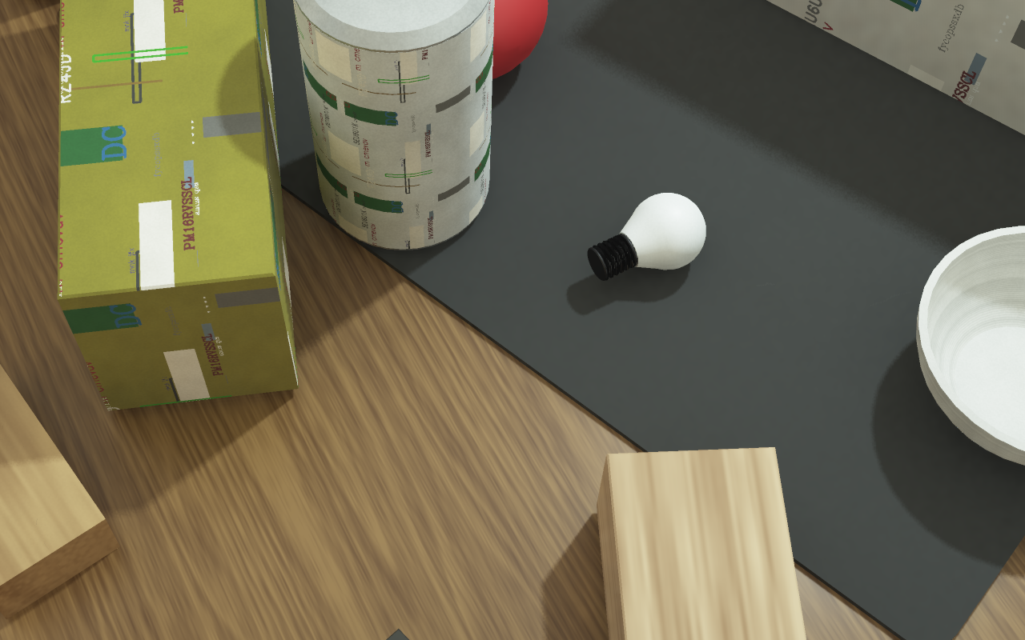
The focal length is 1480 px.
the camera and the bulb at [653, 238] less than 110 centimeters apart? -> yep
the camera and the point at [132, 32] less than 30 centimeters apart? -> nope
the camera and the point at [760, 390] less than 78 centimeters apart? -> yep
